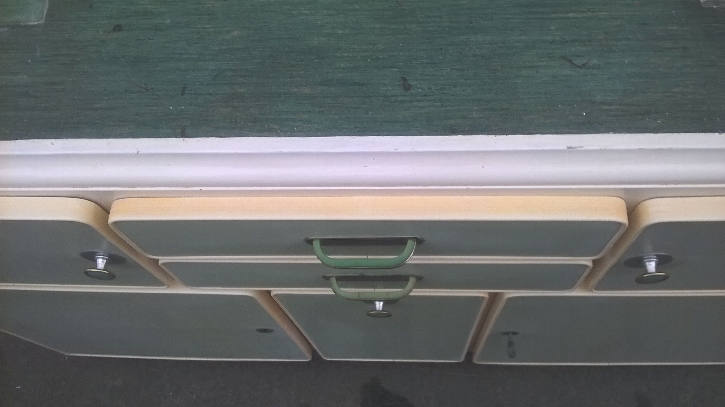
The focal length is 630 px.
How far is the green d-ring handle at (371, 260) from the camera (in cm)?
58.1
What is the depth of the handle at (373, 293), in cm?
68.4
